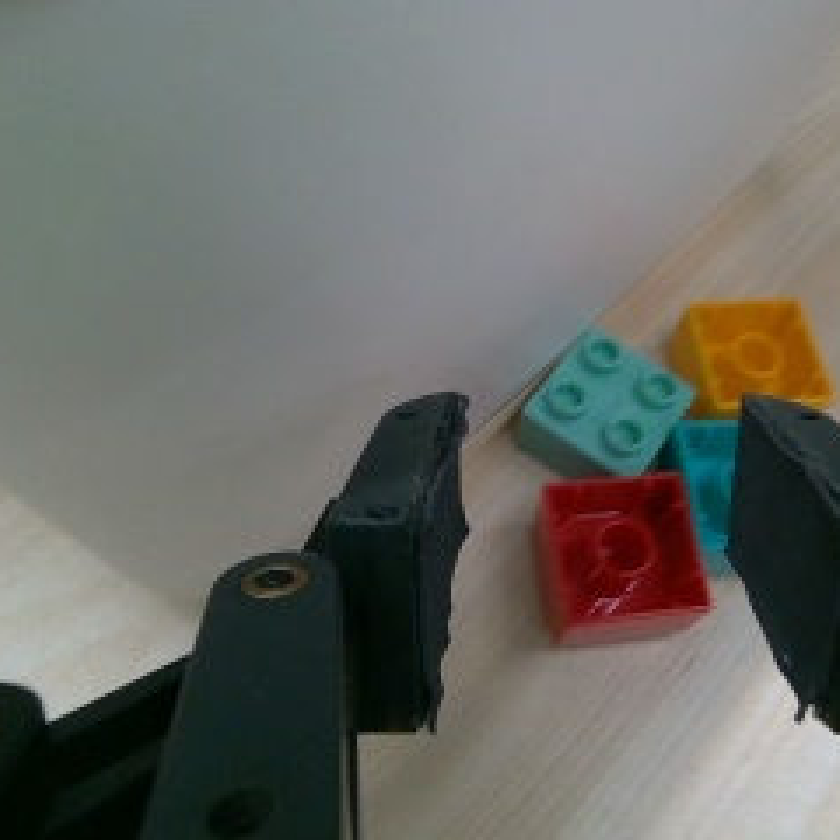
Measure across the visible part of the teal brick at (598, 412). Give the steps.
Physical size ≈ 3.0 cm
Edges: (547, 379), (655, 449)
Size in pixels = √((655 − 547)² + (449 − 379)²) = 129 px
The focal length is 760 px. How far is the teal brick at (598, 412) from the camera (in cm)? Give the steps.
Distance from the camera = focal length × physical size ÷ size in pixels = 760 × 3.0 ÷ 129 = 17.7 cm
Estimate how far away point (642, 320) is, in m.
0.22
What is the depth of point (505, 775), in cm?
15.8
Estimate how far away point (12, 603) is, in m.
0.16
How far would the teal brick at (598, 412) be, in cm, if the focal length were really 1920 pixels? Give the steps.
Distance from the camera = focal length × physical size ÷ size in pixels = 1920 × 3.0 ÷ 129 = 44.7 cm
